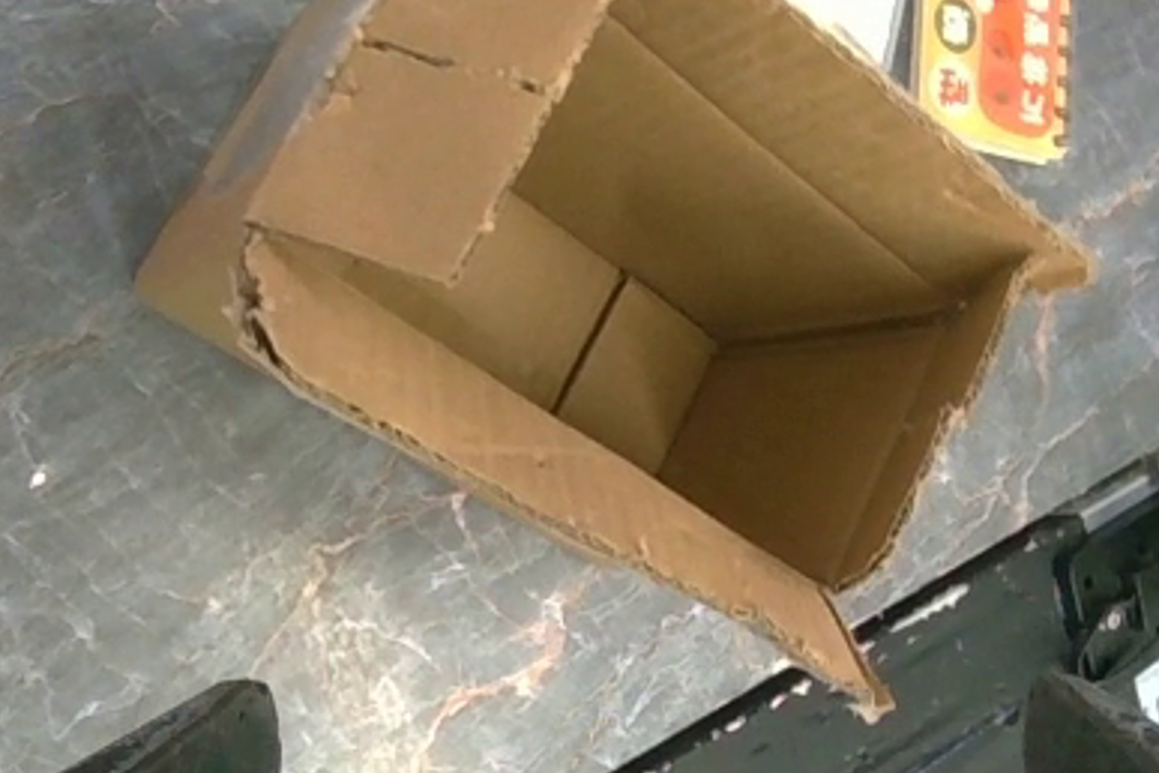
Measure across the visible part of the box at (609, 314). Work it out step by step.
Physical span ~ 12.2 cm
Edge pixels: (504, 504), (784, 1)
Span in the image = sqrt((784 - 504)**2 + (504 - 1)**2) = 576 px
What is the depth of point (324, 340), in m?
0.241
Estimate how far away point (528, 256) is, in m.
0.418
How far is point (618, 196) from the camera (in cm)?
38.4
